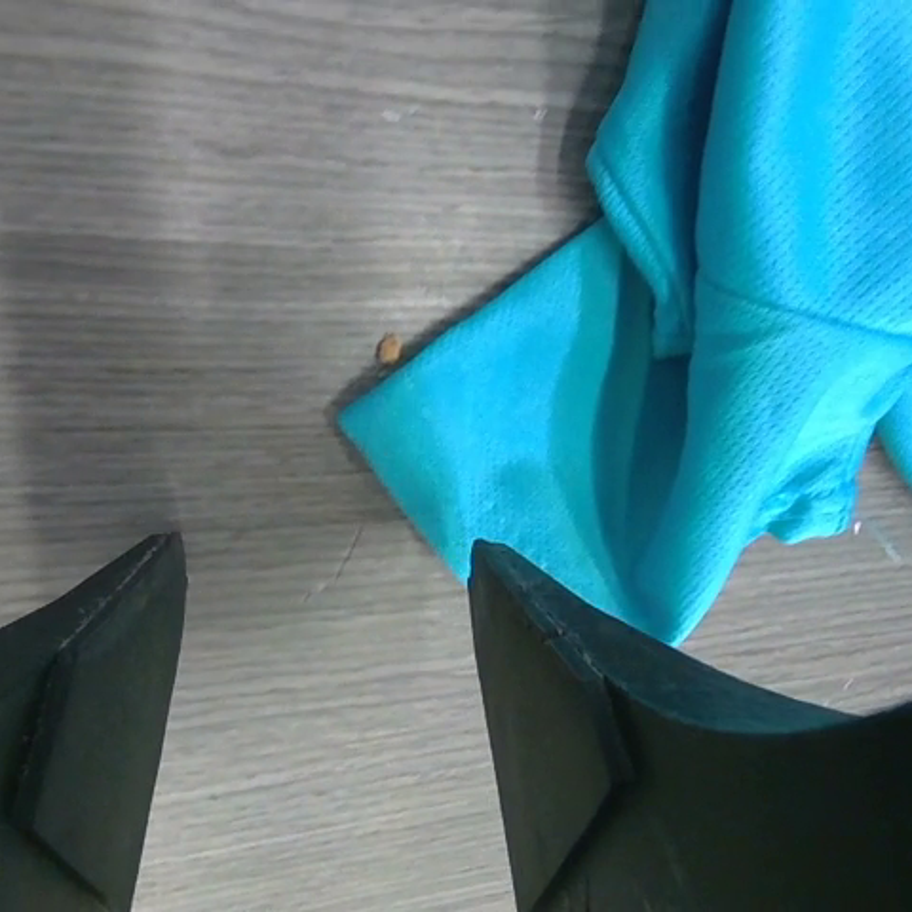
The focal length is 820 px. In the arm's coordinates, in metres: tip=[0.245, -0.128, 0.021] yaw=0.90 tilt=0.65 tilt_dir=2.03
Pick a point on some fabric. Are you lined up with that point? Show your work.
Fabric: at (855, 266)
Where the gripper would land if lowered vertically: (305, 538)
Error right in the image: about 0.082 m
Error up in the image: about 0.052 m
Image right, in the arm's axes = (cos(yaw), sin(yaw)) = (cos(0.90), sin(0.90)) = (0.622, 0.783)
Image up, in the arm's axes = (-sin(yaw), cos(yaw)) = (-0.783, 0.622)
Move = error right * image right + error up * image up = 0.082 * (0.622, 0.783) + 0.052 * (-0.783, 0.622) = (0.010, 0.097) m
Goal = tip + move = (0.245, -0.128) + (0.010, 0.097) = (0.255, -0.031) m
Length of the move = sqrt(0.010^2 + 0.097^2) = 0.098 m
Lined up (within 0.02 m)? 0.098 >= 0.02, so no
